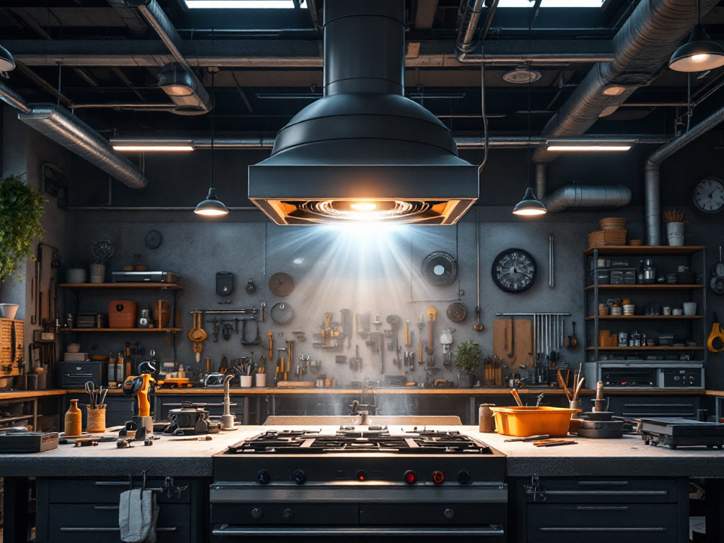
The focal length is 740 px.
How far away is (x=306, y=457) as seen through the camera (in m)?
3.19

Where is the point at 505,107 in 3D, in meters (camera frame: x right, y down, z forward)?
(1.61, -1.85, 8.32)

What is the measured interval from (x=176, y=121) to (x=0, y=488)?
443 centimetres

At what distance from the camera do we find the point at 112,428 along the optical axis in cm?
430

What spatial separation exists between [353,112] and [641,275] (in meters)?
5.76

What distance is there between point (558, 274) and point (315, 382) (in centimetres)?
307

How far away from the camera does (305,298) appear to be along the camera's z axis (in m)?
8.69

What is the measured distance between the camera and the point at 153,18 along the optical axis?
5001 mm

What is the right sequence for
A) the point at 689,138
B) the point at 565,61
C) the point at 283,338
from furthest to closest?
the point at 283,338
the point at 689,138
the point at 565,61

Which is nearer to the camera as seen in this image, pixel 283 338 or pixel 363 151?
pixel 363 151

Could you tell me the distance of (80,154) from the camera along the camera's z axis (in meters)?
7.15

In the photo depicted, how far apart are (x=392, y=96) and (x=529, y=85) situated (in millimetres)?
3636

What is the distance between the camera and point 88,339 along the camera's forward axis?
868 centimetres

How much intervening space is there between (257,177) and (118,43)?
321 centimetres

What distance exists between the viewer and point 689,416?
297 inches

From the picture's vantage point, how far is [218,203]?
6.55 meters

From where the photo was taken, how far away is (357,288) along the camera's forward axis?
341 inches

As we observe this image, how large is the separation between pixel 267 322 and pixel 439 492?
18.8ft

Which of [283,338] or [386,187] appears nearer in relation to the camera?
[386,187]

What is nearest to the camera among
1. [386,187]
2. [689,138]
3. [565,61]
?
[386,187]

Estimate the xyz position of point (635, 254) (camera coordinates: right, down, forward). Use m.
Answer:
(3.15, -0.19, 8.51)

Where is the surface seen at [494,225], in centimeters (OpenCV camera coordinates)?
(157, -54, 874)

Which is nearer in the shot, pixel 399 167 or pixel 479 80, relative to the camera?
pixel 399 167
